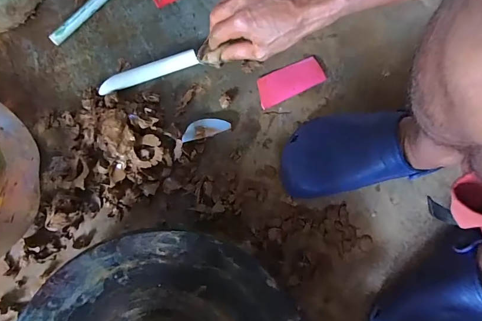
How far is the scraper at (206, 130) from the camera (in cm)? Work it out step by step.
Edges: (181, 138), (231, 125)
Actual span across the line of sight ~ 7.5 cm
Span in the image = sqrt((231 - 181)**2 + (138 - 125)**2) = 52 px
Focal length ~ 330 px
Depth = focal length * actual span / span in the image = 330 * 7.5 / 52 = 47.6 cm
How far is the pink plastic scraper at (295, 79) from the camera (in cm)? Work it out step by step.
Edges: (259, 96), (321, 65)
Actual span across the line of sight ~ 10.7 cm
Span in the image = sqrt((321 - 259)**2 + (96 - 65)**2) = 69 px
Depth = focal length * actual span / span in the image = 330 * 10.7 / 69 = 51.2 cm
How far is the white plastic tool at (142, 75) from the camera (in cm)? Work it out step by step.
Edges: (97, 90), (197, 56)
Actual span across the line of sight ~ 15.2 cm
Span in the image = sqrt((197 - 97)**2 + (90 - 56)**2) = 106 px
Depth = focal length * actual span / span in the image = 330 * 15.2 / 106 = 47.3 cm
